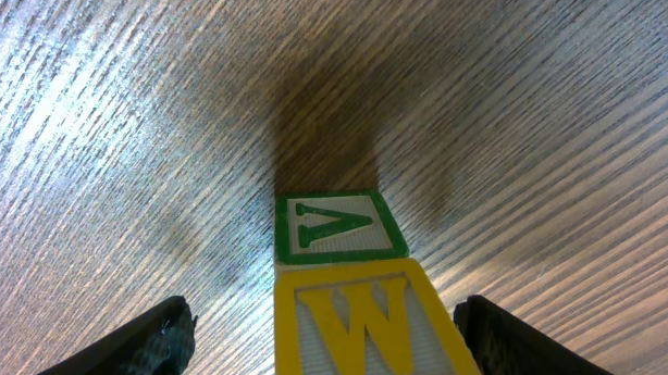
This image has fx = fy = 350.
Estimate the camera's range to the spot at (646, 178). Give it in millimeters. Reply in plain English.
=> The spot at (646, 178) appears at a camera distance of 113 mm.
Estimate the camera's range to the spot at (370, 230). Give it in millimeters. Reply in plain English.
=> The spot at (370, 230) appears at a camera distance of 83 mm.
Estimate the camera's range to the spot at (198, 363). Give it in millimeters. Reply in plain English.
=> The spot at (198, 363) appears at a camera distance of 128 mm.
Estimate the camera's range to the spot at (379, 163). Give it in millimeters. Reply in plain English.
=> The spot at (379, 163) appears at a camera distance of 97 mm.
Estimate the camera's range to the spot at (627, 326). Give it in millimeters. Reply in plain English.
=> The spot at (627, 326) appears at a camera distance of 154 mm.
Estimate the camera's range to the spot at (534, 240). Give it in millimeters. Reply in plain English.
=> The spot at (534, 240) appears at a camera distance of 120 mm.
